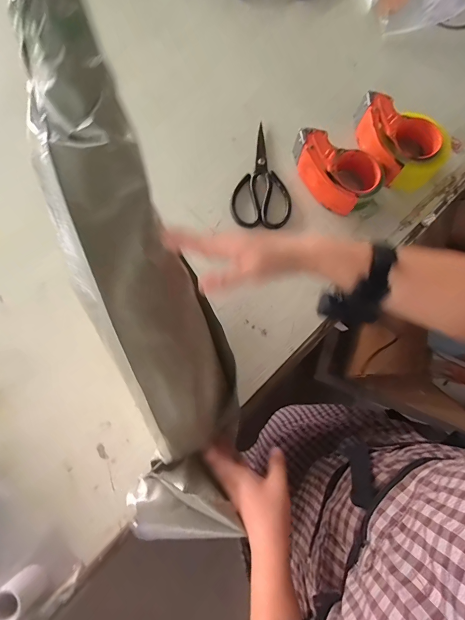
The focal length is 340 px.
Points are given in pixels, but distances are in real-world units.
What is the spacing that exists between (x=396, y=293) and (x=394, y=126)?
1.269 ft

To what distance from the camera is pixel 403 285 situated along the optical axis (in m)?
0.348

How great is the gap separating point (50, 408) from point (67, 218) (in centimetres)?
29.3

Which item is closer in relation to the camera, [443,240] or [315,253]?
[315,253]

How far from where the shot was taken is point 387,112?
597 millimetres

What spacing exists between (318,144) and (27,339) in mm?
561

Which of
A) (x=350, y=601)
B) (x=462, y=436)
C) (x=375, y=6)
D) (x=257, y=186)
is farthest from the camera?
(x=462, y=436)

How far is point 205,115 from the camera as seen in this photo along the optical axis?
2.197 feet

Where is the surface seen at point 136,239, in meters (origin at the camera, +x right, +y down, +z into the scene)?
(-0.108, -0.080, 0.385)

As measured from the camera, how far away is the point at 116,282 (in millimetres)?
375

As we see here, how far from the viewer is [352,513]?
1.296 feet

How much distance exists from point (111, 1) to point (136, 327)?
720mm

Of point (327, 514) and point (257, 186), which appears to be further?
point (257, 186)

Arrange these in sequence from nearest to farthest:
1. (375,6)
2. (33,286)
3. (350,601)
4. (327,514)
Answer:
(350,601) < (327,514) < (33,286) < (375,6)

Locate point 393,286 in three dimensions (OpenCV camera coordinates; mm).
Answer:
(168, -24, 356)

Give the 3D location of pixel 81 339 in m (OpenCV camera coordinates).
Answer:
(-0.236, 0.046, 0.531)

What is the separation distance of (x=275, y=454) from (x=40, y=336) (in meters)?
0.393

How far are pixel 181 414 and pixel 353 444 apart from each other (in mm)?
347

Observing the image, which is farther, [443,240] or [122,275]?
[443,240]

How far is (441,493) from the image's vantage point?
0.273 meters

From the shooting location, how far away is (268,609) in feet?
1.071

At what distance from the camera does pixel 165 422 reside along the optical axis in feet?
1.318

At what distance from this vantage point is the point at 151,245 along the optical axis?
397 mm
